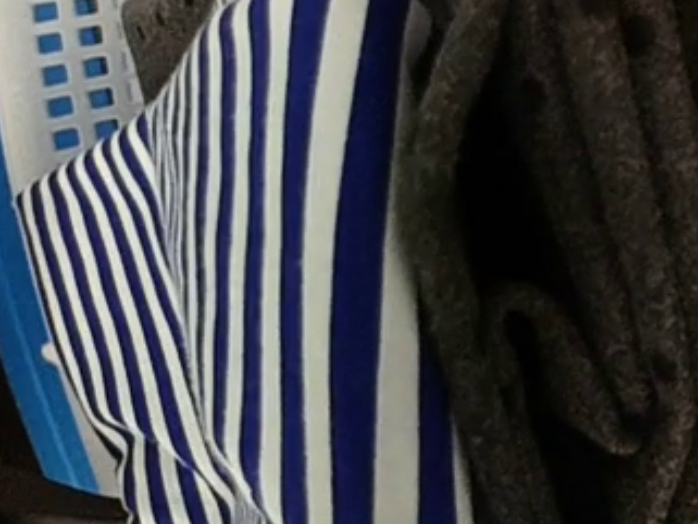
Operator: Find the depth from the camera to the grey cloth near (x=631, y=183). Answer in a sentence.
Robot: The depth of the grey cloth near (x=631, y=183) is 0.071 m.
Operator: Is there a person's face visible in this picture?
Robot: No, there is no face visible in the picture.
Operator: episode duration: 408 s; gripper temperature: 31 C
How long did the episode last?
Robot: The episode lasted 408 seconds.
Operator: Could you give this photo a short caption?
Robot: Striped and dark fabrics lie bunched together beside a pale, perforated surface.
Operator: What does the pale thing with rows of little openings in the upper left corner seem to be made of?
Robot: It seems to be made of plastic.
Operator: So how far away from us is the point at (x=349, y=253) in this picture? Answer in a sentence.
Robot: The estimated depth of the point at (x=349, y=253) from the camera is 0.083 m.
